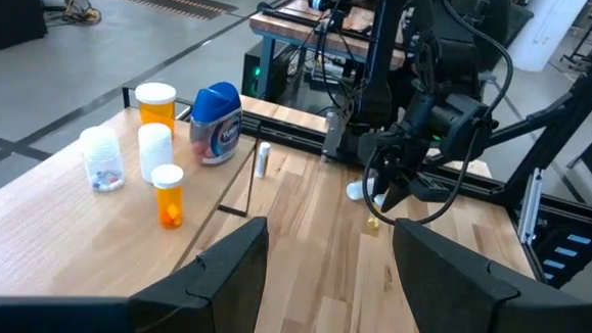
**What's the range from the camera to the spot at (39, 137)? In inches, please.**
Close to 78.2 inches.

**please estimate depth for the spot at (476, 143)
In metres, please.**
Somewhere near 0.443 metres.

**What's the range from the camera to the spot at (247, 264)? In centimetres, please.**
The spot at (247, 264) sits about 7.6 centimetres away.

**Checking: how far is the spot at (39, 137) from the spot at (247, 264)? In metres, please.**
They're about 2.436 metres apart.

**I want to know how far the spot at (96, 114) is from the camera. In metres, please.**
2.280 metres.

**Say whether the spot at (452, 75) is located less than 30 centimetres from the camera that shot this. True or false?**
false

